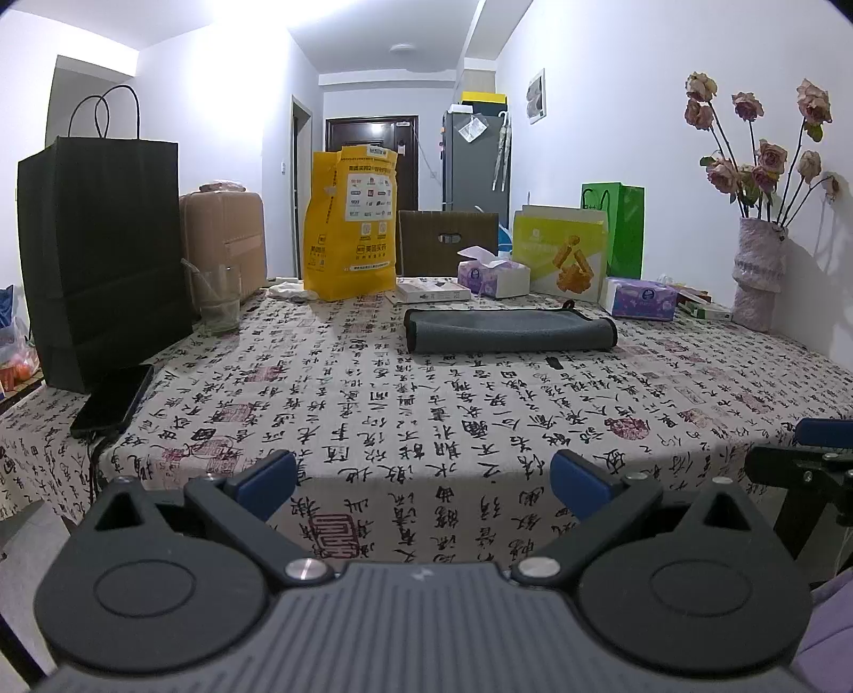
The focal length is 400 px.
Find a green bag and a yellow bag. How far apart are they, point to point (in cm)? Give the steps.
Green bag: pixel (623, 203), depth ≈ 77.5 cm
Yellow bag: pixel (347, 249), depth ≈ 75.5 cm
Gap across the image ≈ 61.5 cm
Depth gap = 77.5 - 75.5 = 2.0 cm
Straight-line distance = √(gap across the image² + depth gap²) = √(61.5² + 2.0²) = 61.5 cm
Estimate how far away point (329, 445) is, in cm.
31.9
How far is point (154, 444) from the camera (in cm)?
29.3
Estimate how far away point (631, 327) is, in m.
0.641
